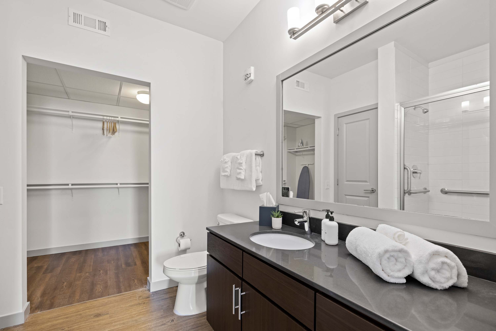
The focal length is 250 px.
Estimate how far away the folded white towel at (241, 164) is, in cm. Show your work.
Endpoints: (241, 151), (239, 179)
Actual size ≈ 23.7 cm
Apparent size = √((241 − 239)² + (179 − 151)²) = 28 px
Depth = focal length × actual size / apparent size = 250 × 23.7 / 28 = 211.6 cm
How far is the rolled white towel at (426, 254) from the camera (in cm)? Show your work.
Endpoints: (375, 230), (465, 269)
Actual size ≈ 30.6 cm
Apparent size = √((465 − 375)² + (269 − 230)²) = 98 px
Depth = focal length × actual size / apparent size = 250 × 30.6 / 98 = 78.1 cm
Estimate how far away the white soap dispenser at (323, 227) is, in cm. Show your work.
Endpoints: (326, 209), (324, 240)
Actual size ≈ 16.9 cm
Apparent size = √((326 − 324)² + (240 − 209)²) = 31 px
Depth = focal length × actual size / apparent size = 250 × 16.9 / 31 = 136.3 cm
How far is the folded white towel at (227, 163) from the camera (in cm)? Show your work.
Endpoints: (229, 153), (223, 176)
Actual size ≈ 22.9 cm
Apparent size = √((229 − 223)² + (176 − 153)²) = 24 px
Depth = focal length × actual size / apparent size = 250 × 22.9 / 24 = 238.5 cm
